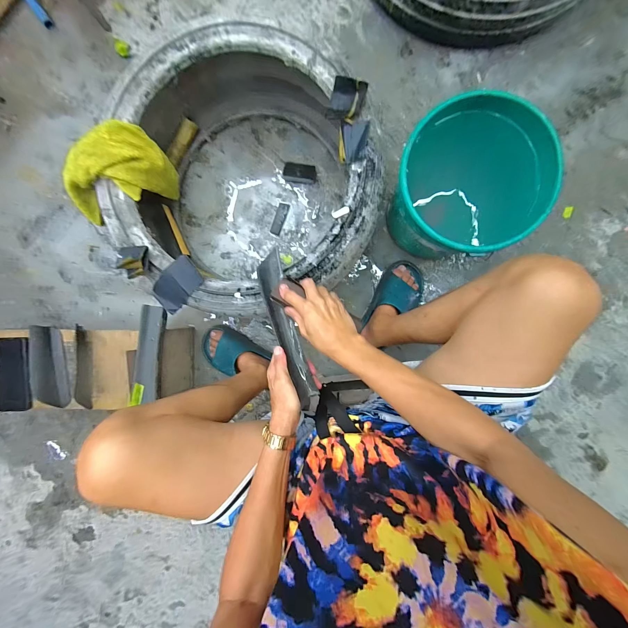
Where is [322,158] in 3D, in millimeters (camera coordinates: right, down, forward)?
(24, -414, 741)

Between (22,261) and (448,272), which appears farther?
(22,261)

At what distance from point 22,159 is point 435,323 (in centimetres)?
116.9

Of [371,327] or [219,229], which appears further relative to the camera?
[219,229]

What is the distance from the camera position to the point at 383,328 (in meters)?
0.627

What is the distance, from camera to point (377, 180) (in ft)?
1.743

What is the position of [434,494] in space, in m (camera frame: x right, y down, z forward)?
(0.140, 0.210, 0.322)

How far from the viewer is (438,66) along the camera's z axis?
0.729 meters

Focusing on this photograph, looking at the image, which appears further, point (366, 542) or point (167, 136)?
point (167, 136)

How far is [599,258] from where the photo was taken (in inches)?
28.32

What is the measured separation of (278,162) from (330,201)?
17.7cm

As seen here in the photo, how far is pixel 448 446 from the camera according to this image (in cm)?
32.2

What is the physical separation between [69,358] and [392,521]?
71.9cm

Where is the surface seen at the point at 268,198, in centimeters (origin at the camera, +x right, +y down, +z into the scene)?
(-12.6, -31.9, 76.8)

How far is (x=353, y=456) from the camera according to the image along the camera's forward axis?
1.339 ft

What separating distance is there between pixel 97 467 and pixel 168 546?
721mm

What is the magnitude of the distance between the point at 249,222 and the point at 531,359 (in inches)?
27.46

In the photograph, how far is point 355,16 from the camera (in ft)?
2.385

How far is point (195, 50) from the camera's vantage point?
21.28 inches

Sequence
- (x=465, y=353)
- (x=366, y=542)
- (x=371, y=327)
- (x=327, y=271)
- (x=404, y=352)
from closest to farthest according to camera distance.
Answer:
(x=366, y=542), (x=465, y=353), (x=327, y=271), (x=371, y=327), (x=404, y=352)

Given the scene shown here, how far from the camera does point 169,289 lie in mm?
563

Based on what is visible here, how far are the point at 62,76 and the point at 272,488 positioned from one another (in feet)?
3.799

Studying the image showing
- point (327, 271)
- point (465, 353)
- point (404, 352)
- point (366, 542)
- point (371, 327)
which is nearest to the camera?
point (366, 542)
